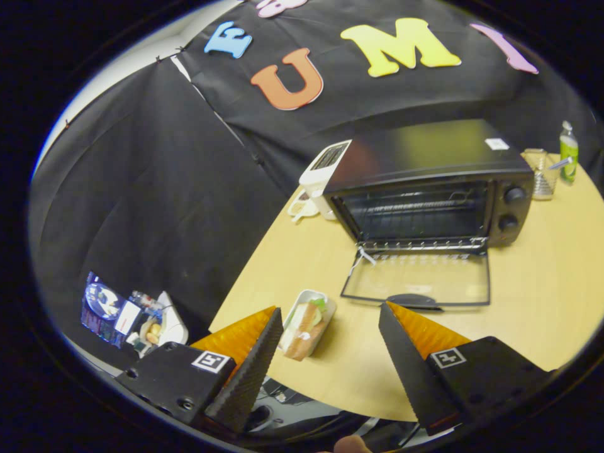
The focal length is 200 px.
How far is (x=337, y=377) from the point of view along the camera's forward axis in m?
0.239

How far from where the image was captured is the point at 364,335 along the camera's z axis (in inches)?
11.29

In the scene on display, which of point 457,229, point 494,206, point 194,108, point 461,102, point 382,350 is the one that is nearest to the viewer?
point 494,206

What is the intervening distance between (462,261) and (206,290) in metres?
1.039

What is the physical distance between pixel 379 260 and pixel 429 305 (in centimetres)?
16.3

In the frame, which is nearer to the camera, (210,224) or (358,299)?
(358,299)

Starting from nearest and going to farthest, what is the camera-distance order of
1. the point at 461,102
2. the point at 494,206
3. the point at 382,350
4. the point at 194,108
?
the point at 494,206 → the point at 382,350 → the point at 461,102 → the point at 194,108

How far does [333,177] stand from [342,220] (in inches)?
3.64

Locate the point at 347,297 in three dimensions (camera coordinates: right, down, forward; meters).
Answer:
(0.083, 0.154, 0.355)

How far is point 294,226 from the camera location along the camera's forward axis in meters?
0.695

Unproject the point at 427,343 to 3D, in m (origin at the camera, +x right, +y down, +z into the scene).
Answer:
(0.062, 0.070, 0.072)

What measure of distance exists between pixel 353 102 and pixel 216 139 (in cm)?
73.2

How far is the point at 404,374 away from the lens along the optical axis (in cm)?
6.7

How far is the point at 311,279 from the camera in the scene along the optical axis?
46.1 centimetres

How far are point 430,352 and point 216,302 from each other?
1072mm

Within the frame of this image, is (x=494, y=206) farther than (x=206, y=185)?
No

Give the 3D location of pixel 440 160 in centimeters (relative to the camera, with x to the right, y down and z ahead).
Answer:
(20.5, -11.9, 23.9)

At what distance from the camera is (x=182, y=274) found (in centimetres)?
82.2

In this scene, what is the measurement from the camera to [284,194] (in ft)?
3.879

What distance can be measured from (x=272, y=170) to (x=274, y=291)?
0.790m

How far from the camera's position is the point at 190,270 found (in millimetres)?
853

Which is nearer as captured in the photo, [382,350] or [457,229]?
[382,350]

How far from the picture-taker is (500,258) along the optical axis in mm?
230
